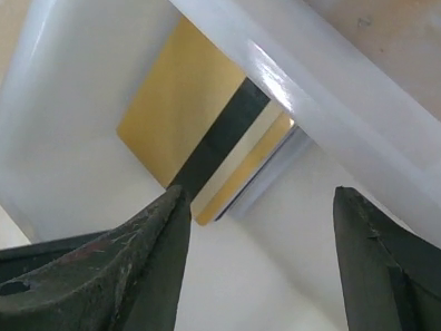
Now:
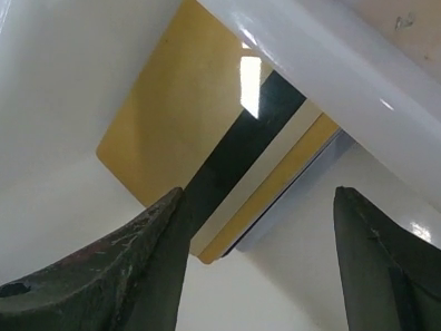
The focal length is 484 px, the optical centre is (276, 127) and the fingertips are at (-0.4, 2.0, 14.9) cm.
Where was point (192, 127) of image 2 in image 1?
[191, 111]
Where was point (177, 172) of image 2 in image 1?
[179, 142]
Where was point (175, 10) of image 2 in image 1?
[175, 20]
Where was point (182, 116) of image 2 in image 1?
[183, 102]
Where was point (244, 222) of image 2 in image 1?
[232, 191]
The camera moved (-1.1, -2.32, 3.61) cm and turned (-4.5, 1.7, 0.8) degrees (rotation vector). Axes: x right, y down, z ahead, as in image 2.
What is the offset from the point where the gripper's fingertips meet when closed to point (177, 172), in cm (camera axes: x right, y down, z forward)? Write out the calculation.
Same point in image 1: (179, 142)
Lens distortion: small
Without the rotation = (179, 142) rotated by (4.5, -1.7, -0.8) degrees = (164, 105)
Disparity in y = 105 - 172 = -67 px
Pixels from centre = 105 - 127 = -22 px
Depth = (focal length * move down - pixels from centre * move ahead) / disparity = (484 * (-2.32) - (-22) * 3.61) / (-67) = (-1122.88 - (-79.42)) / (-67) = -1043.46 / (-67) = 15.6 cm
Right of the camera = (x - centre x) * depth / focal length = (177 - 276) * 15.6 / 484 = -3.2 cm
Down from the camera = (y - centre y) * depth / focal length = (172 - 127) * 15.6 / 484 = 1.5 cm
Offset = (right, down, depth) - fingertips = (-3.2, 1.5, 15.6) - (-0.4, 2.0, 14.9) = (-2.8, -0.5, 0.7) cm
Between the fingers? maybe
